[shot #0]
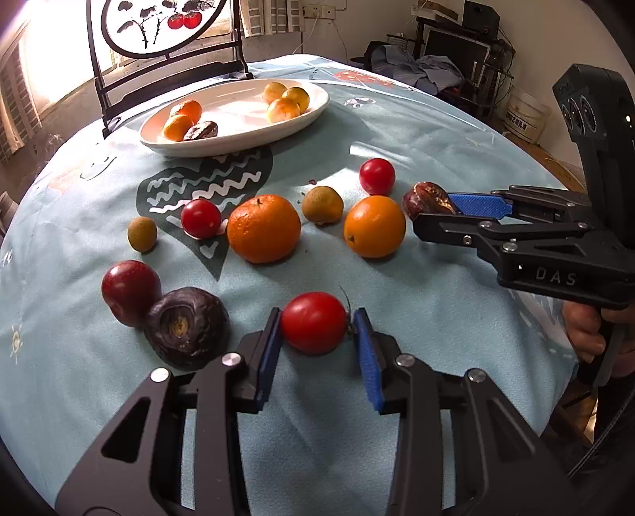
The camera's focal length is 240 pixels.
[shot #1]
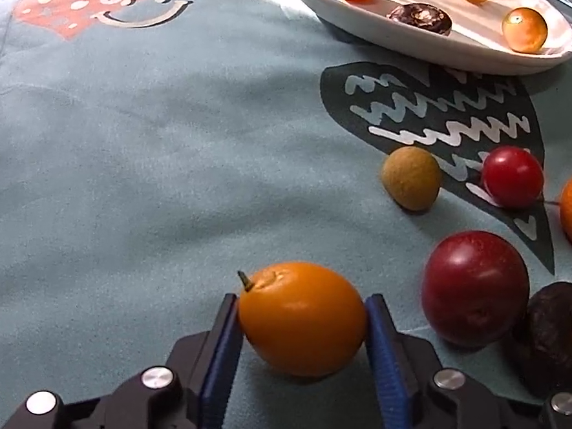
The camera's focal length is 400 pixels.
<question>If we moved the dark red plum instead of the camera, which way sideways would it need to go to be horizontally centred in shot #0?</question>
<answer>Right.</answer>
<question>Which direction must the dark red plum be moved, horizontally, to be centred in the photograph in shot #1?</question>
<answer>Left.</answer>
